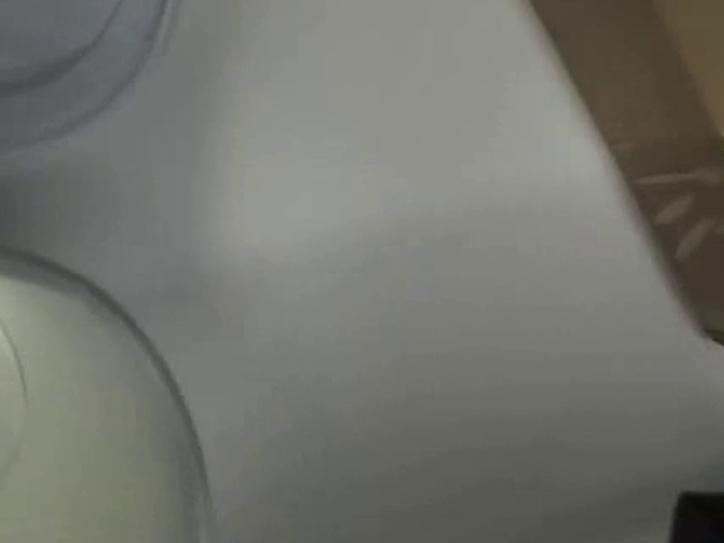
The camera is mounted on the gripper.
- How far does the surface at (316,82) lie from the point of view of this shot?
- 28.8 cm
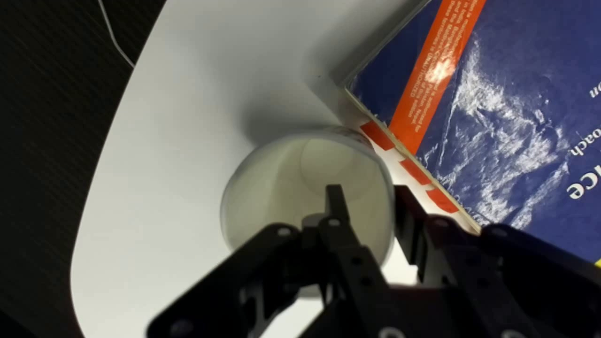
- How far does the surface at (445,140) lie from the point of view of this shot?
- 22.6 cm
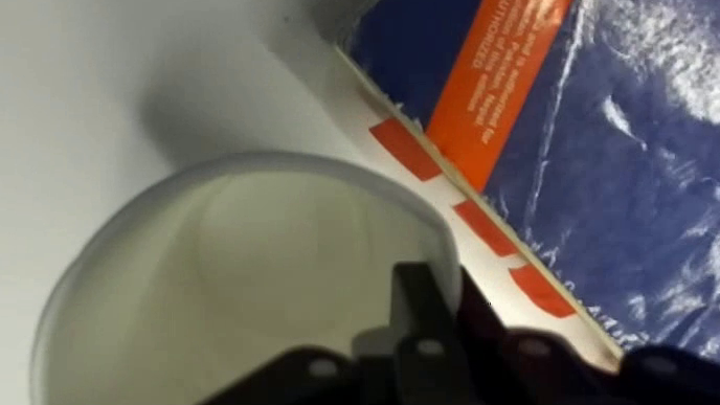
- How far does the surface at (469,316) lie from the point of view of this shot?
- 14.4 cm
